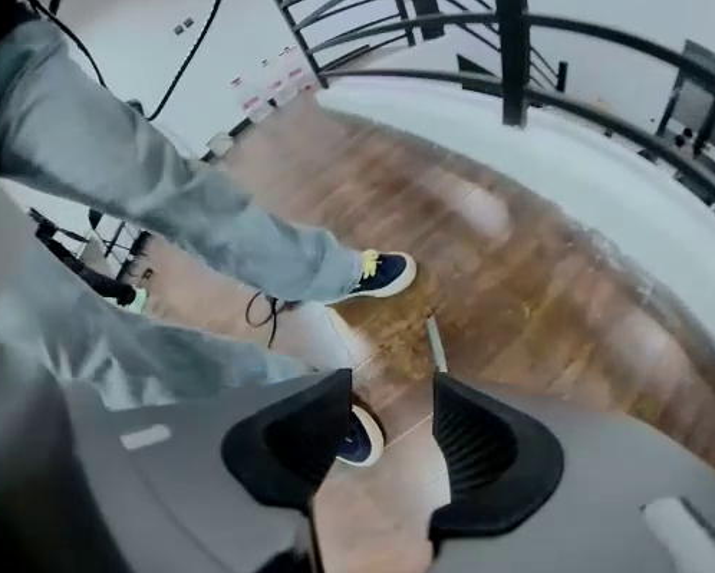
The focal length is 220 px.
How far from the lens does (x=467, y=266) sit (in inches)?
15.70

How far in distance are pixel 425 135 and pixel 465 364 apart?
27.35 inches

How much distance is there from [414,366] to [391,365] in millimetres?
44

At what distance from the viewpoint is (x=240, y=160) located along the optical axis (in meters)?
1.336

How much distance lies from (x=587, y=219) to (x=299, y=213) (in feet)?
2.670

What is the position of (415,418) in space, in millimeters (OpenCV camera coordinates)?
(93, 231, 336)

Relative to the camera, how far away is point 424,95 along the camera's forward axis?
1.917ft

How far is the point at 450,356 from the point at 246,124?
8.214ft

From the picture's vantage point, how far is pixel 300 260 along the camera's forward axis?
1.257 feet

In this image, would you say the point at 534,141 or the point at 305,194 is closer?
the point at 534,141

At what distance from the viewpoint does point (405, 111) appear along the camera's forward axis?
603 mm

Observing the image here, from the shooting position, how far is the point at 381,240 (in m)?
0.518

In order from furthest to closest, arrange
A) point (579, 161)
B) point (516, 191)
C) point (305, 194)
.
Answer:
point (305, 194) > point (516, 191) > point (579, 161)

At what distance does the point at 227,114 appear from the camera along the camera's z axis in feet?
5.235

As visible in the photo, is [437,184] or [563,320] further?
[437,184]

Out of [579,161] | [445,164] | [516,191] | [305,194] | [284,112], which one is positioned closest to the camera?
[579,161]

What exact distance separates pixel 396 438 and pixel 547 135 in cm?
72.2

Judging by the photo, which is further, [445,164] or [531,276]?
[445,164]

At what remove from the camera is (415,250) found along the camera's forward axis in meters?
0.465

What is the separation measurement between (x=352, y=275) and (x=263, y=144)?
1403 millimetres

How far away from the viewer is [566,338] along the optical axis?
0.266m

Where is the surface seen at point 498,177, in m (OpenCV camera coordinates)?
(0.357, -0.283, 0.442)

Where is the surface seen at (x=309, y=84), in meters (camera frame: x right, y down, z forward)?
(-0.544, -1.918, 1.614)
